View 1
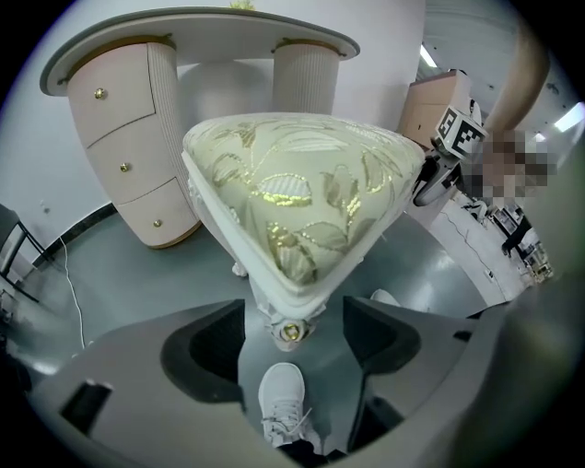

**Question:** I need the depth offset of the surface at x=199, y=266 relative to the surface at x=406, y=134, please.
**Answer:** -19.0 inches

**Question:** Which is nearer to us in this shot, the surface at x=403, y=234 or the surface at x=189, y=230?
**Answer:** The surface at x=189, y=230

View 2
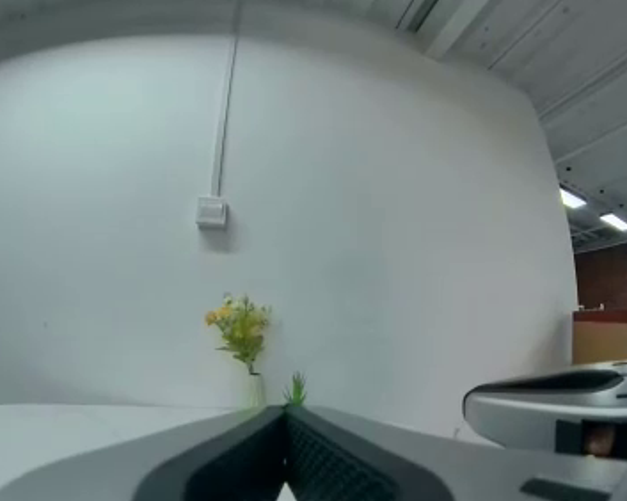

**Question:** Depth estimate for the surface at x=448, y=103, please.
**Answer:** 47.0 inches

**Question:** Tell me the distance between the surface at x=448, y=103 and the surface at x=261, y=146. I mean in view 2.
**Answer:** 38.1 inches

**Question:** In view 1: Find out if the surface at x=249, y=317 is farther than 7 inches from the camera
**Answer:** Yep

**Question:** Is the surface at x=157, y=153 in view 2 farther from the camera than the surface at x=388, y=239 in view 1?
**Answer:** Yep

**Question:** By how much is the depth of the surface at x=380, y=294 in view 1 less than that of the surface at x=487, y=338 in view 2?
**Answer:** 22.8 inches

